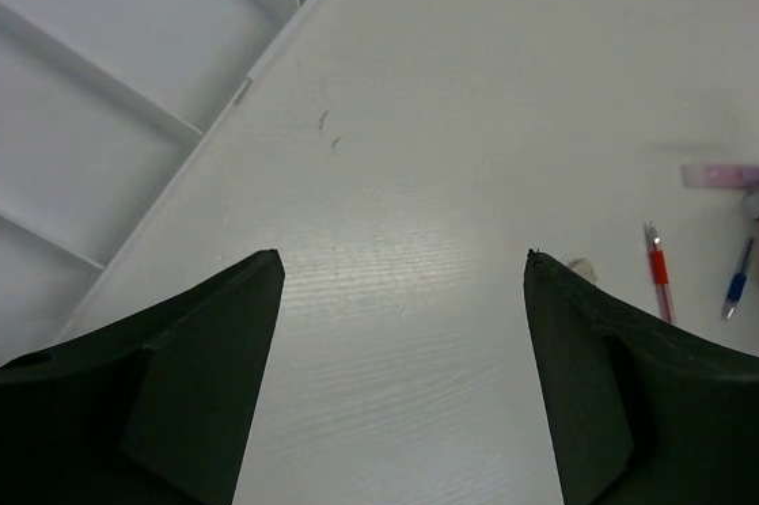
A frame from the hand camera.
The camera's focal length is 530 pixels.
the white tray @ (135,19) left/right of gripper	left
fingertips to the white tray along approach axis	18.6 centimetres
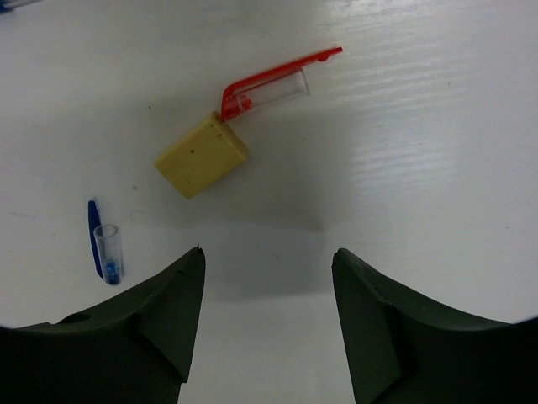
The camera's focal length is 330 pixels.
the beige eraser left/right of gripper	left
fingertips to the beige eraser along approach axis	2.1 centimetres
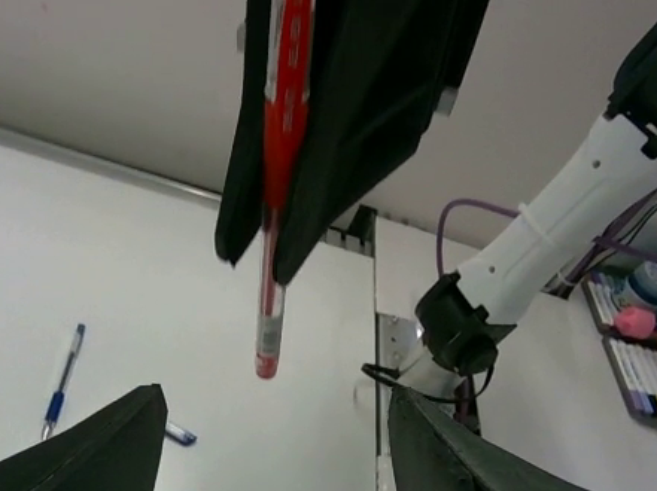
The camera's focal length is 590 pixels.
fingertips to the red pen along approach axis	4.9 centimetres
